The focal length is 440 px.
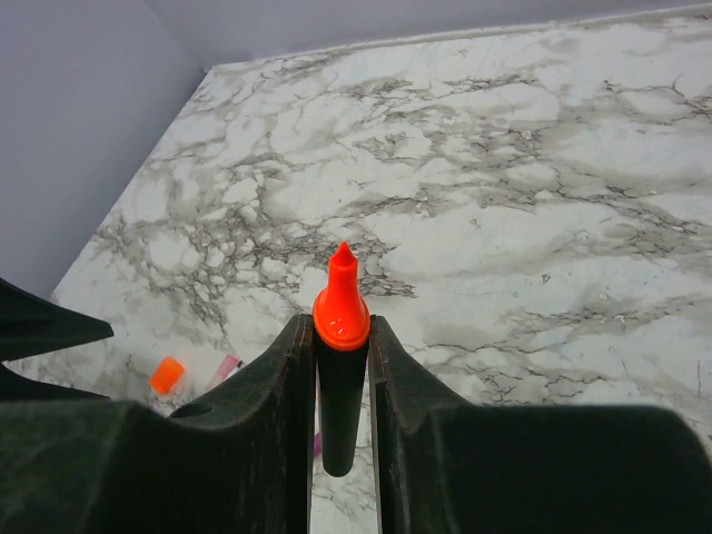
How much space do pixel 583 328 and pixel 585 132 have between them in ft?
0.601

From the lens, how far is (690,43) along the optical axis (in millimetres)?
377

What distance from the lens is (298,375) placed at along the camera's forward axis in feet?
0.311

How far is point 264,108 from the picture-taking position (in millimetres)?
629

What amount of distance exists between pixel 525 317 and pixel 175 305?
38.2 centimetres

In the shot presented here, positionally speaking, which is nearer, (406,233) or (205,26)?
(406,233)

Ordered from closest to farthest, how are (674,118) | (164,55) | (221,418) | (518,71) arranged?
1. (221,418)
2. (674,118)
3. (518,71)
4. (164,55)

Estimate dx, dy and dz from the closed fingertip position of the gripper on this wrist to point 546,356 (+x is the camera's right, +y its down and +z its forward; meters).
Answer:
(0.138, 0.041, 0.156)

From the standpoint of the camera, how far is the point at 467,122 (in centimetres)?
44.5

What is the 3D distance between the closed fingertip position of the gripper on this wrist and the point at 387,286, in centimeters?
24.4

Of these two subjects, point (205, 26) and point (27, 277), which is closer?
point (27, 277)

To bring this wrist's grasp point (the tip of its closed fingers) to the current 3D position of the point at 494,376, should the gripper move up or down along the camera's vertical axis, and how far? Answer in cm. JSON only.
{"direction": "down", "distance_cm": 5.7}

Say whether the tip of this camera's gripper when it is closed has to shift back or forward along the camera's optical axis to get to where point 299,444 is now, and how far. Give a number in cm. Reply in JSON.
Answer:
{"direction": "back", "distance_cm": 5.9}

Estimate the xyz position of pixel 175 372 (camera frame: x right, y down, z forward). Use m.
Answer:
(-0.187, 0.104, 0.442)

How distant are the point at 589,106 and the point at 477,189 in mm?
125

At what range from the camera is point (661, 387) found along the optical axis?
10.52 inches

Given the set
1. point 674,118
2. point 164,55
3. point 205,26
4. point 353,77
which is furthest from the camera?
point 164,55

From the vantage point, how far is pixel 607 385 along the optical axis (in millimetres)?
280

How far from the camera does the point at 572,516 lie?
0.029m

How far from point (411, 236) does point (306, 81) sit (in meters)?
0.339

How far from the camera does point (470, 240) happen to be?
0.376 metres

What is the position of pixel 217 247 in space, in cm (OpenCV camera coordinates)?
(-17.0, -2.7, 52.1)

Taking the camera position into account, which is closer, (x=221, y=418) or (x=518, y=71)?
(x=221, y=418)

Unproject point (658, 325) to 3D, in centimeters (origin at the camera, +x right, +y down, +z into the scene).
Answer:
(19.7, 3.6, 28.4)

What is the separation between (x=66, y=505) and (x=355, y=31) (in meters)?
0.669

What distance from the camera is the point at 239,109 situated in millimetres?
660

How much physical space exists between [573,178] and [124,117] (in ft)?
2.302
